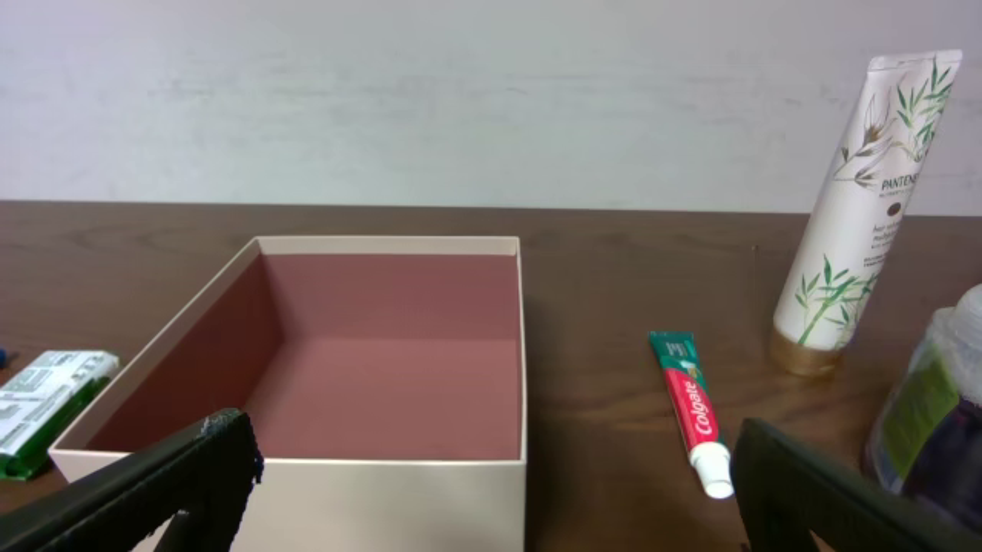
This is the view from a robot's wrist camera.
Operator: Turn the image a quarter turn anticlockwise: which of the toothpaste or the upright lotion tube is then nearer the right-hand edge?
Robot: the toothpaste
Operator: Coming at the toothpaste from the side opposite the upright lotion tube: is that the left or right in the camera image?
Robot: left
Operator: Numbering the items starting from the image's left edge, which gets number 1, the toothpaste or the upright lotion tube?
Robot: the toothpaste
